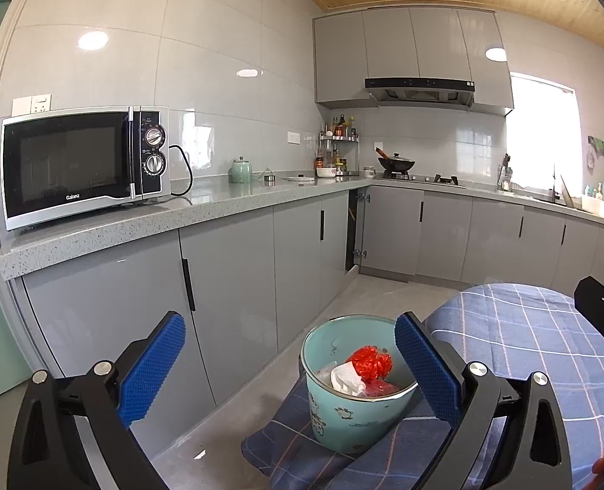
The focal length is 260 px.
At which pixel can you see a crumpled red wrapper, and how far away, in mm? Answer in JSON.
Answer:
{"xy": [371, 360], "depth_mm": 420}

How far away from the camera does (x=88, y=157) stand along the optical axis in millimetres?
436

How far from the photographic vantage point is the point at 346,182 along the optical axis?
1.479 m

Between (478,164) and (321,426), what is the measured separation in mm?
2413

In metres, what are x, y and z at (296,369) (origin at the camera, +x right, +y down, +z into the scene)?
(-0.019, 0.556, 1.073)

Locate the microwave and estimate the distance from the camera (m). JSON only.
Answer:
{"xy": [84, 165], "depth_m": 0.431}

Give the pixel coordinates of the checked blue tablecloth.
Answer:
(534, 345)

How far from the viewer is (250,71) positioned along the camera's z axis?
139.6 centimetres

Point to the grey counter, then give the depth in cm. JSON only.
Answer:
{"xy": [212, 205], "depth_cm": 63.1}

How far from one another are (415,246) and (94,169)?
6.434 feet

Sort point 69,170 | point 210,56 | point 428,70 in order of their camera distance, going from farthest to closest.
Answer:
point 428,70 → point 210,56 → point 69,170

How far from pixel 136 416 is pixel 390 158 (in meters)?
2.159

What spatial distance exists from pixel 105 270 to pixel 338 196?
1.207m

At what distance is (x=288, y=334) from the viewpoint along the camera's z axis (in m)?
1.185

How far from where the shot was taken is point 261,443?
0.468 m

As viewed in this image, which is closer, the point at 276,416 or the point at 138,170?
the point at 276,416

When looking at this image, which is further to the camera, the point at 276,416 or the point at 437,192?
the point at 437,192

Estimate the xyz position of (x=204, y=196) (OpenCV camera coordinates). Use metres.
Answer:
(-0.296, -0.149, 0.751)

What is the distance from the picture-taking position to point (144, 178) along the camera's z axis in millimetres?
574

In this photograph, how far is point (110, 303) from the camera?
17.04 inches

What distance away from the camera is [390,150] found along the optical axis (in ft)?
7.410

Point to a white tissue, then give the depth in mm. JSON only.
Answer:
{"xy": [346, 380], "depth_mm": 392}

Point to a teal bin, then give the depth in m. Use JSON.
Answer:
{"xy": [352, 412], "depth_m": 0.321}
